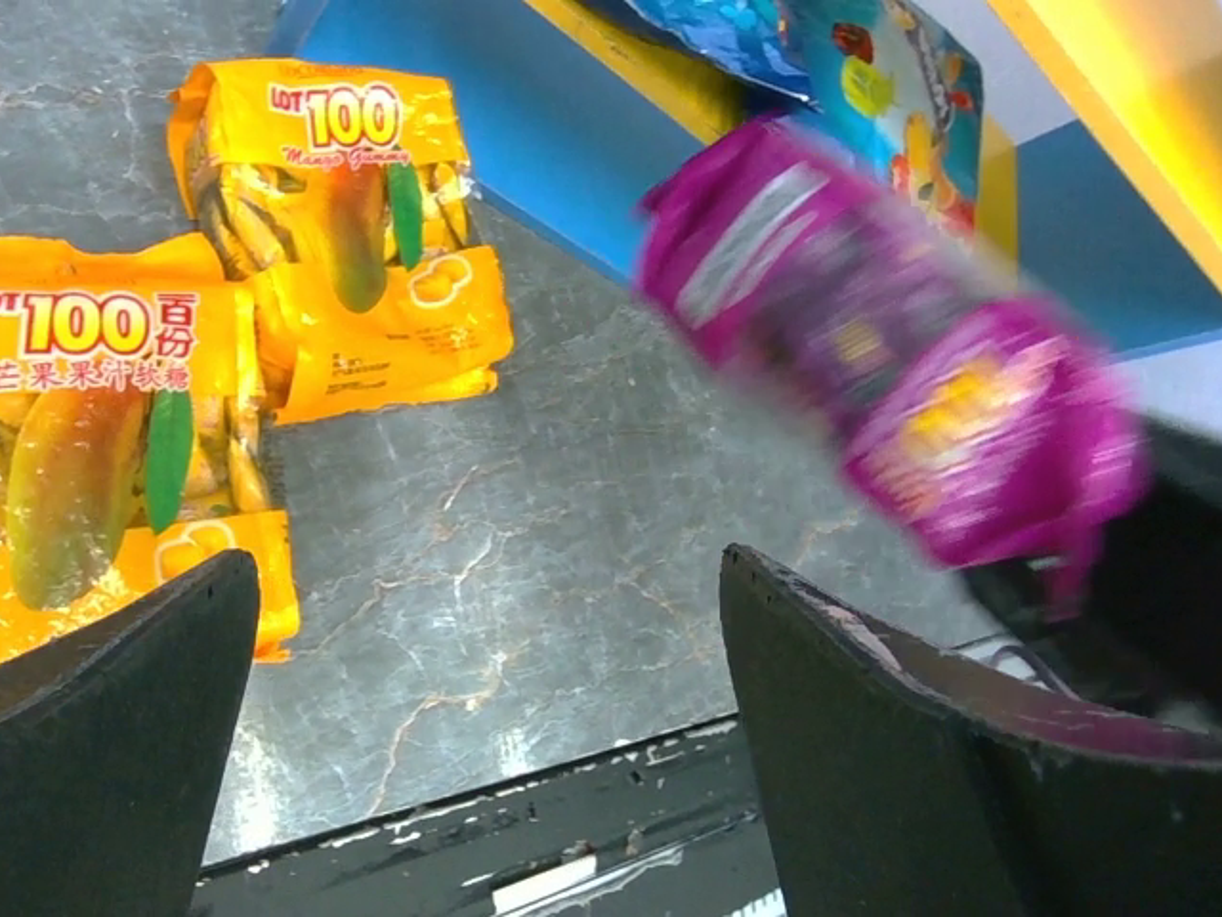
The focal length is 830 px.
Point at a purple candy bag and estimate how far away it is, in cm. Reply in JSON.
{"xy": [835, 306], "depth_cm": 23.8}
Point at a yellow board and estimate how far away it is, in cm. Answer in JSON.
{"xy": [1142, 58], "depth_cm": 39.1}
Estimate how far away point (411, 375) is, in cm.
39.3
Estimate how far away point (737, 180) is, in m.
0.259
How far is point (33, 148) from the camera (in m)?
0.361
